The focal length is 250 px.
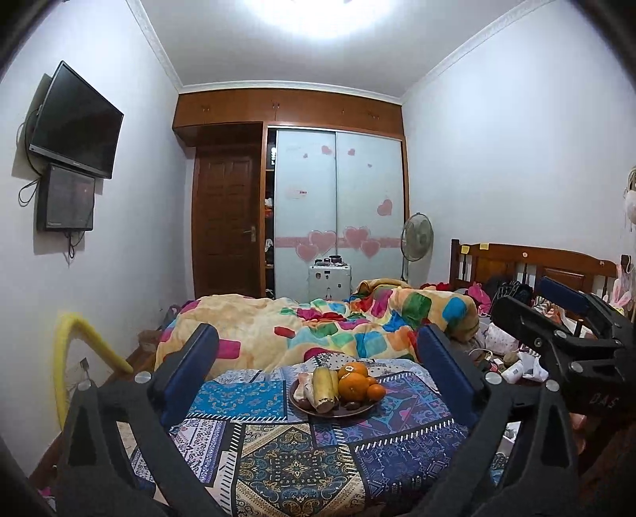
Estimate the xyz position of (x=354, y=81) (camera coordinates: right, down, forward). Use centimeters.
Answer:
(37.7, -186.3, 209.8)

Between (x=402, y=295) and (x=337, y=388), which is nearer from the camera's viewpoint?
(x=337, y=388)

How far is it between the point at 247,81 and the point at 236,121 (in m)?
0.508

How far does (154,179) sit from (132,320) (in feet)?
4.065

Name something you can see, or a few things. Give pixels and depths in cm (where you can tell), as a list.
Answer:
- wooden headboard (533, 262)
- yellow foam rail (61, 361)
- colourful crumpled blanket (318, 325): 101.9 cm
- brown plate (301, 409): 39.5 cm
- yellow corn cob (324, 388): 40.1 cm

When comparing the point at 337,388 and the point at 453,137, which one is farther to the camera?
the point at 453,137

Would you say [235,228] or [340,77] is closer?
[340,77]

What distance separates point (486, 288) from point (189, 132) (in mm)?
3070

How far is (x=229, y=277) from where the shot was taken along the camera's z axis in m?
2.786

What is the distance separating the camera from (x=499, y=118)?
1.124 metres

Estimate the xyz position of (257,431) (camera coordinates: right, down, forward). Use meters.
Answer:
(-0.111, 0.315, 0.348)

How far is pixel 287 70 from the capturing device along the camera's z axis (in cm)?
191.2

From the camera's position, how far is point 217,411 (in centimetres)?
39.4

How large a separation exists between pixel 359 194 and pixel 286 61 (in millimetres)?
1564

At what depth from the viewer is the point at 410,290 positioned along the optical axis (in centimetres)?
105.2

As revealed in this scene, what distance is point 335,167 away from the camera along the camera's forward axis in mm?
2362

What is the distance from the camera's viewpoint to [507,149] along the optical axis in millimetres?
1130

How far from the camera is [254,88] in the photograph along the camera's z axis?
208.9 centimetres
